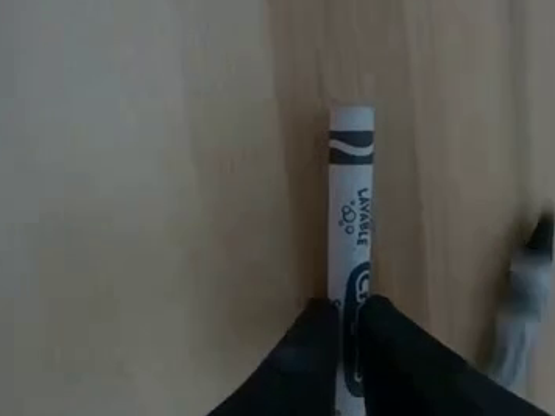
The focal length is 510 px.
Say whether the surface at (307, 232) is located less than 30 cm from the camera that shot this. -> Yes
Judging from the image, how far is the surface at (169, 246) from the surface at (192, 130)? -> I get 2.5 cm.
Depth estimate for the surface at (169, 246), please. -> 11.0 cm.
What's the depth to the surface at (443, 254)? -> 11.2 cm, roughly.
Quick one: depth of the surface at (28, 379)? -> About 11.1 cm from the camera.
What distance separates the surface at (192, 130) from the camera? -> Roughly 10.7 cm from the viewpoint.
